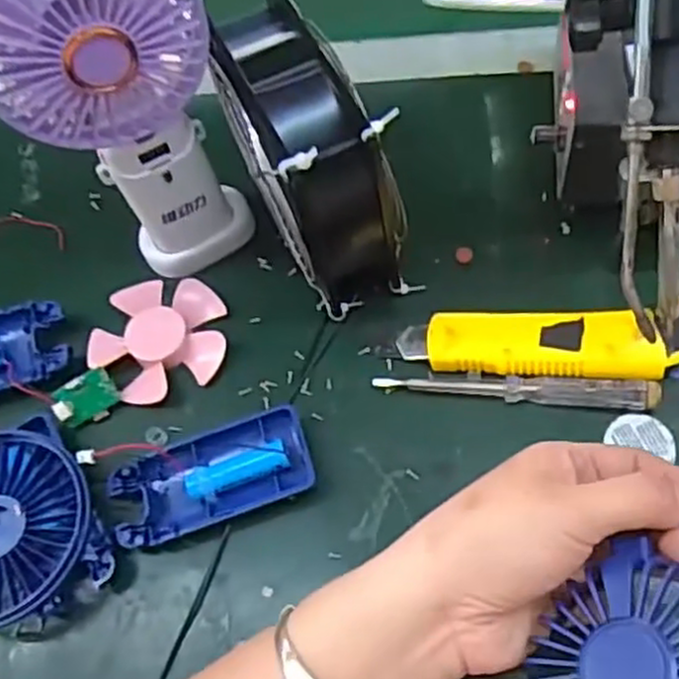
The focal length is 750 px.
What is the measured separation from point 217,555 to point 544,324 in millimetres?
193

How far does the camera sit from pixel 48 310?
0.418 m

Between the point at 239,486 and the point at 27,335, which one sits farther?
the point at 27,335

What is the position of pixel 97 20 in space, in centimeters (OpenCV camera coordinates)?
(-8.8, -11.8, 29.8)

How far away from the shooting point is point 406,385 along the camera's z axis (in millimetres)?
378

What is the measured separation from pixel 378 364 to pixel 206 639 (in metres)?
0.155

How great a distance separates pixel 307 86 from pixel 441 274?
12.4 centimetres

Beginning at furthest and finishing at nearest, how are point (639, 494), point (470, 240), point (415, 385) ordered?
point (470, 240) → point (415, 385) → point (639, 494)

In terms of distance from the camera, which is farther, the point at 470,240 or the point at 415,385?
the point at 470,240

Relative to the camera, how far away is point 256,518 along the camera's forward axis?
0.361 m

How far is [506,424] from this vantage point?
0.363 m

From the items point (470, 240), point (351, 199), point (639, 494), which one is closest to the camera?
point (639, 494)

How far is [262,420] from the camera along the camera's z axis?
37.5 centimetres

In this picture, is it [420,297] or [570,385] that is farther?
[420,297]

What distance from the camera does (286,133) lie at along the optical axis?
1.033 feet

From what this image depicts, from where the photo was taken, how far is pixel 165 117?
1.143 ft

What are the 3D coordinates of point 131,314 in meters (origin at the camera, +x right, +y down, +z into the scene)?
(-0.108, -0.012, 0.413)

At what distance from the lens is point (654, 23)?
24.1 centimetres

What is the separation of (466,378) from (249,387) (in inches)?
4.38

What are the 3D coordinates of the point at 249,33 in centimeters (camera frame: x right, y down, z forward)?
(-4.0, -14.1, 36.3)

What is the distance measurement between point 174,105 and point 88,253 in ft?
0.431

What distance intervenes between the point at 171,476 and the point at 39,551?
65mm

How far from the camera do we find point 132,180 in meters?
0.371
